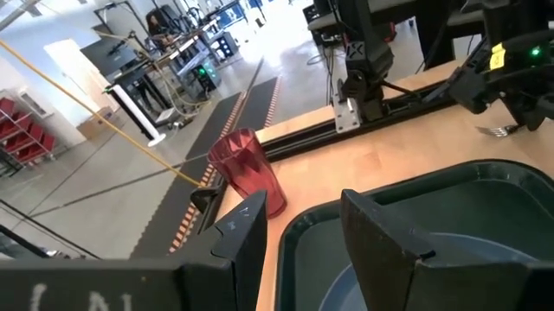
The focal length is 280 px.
Out of pixel (176, 14) and pixel (112, 211), which one is the farther away?
Answer: pixel (176, 14)
Please tell me the depth of pixel (478, 106) as seen from the camera. Answer in meters. Just the number.
Answer: 0.38
what is distance between pixel (324, 194) and pixel (219, 293)
Answer in meters. Just the number.
Answer: 0.48
How far is pixel (63, 146) from me, looking through this camera, in meters? Just the number.
Answer: 5.43
